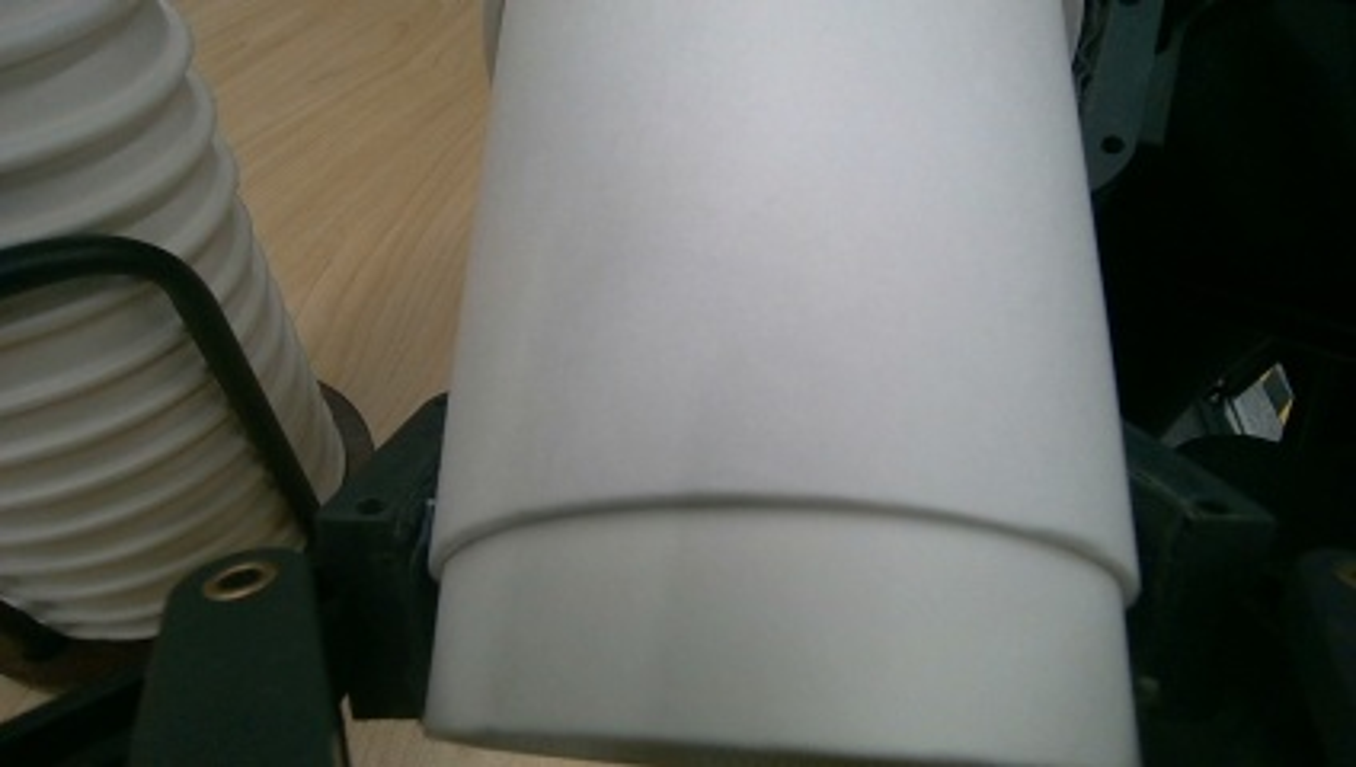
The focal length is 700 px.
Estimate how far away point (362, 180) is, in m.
0.336
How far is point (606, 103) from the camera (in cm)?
6.3
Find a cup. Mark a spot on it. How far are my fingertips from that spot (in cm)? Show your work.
Where the fingertips would meet: at (737, 429), depth ~ 11.4 cm
Cup: at (785, 321), depth ~ 5.4 cm
Forward = object depth - fingertip depth = 5.4 - 11.4 = -6.0 cm
Right of the fingertips ~ -0.1 cm
Down from the fingertips ~ -1.2 cm
Distance = sqrt(forward**2 + right**2 + down**2) = sqrt((-6.0)**2 + (-0.1)**2 + (-1.2)**2) = 6.1 cm
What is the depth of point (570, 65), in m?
0.066
